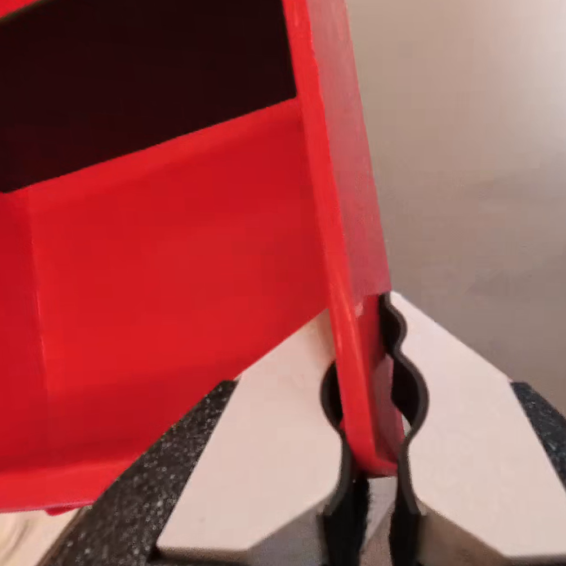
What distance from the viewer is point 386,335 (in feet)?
0.394

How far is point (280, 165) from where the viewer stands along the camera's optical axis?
0.212 m

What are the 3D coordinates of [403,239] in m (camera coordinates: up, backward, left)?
(0.037, -0.396, -0.111)

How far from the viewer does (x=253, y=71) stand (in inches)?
7.65

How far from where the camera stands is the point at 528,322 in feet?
0.954

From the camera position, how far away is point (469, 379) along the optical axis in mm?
88

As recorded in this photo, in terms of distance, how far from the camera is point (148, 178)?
9.53 inches

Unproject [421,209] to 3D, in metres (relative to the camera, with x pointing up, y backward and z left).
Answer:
(0.064, -0.401, -0.128)

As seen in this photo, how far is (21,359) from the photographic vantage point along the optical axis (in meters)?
0.254

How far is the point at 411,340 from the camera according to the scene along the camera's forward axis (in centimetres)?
10.3

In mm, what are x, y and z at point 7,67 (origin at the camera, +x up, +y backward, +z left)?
(71, -190, 90)

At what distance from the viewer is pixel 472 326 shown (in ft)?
1.039
